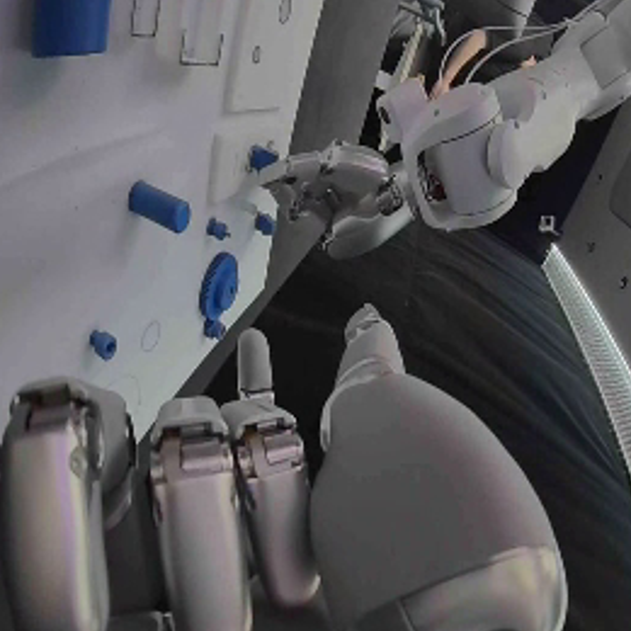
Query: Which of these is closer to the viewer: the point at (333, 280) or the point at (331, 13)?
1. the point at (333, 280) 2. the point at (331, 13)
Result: 2
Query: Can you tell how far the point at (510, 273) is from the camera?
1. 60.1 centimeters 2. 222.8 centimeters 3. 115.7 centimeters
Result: 2
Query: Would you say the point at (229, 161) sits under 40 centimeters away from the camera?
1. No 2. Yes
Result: 2
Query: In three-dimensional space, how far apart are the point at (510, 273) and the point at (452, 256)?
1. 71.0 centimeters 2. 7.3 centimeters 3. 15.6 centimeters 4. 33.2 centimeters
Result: 1
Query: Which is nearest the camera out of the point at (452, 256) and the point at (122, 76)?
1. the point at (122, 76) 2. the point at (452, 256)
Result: 1
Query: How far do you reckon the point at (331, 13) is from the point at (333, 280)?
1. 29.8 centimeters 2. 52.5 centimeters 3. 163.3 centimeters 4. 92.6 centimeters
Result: 4
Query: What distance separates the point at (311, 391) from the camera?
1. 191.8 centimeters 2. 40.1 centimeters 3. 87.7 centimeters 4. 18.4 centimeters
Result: 3
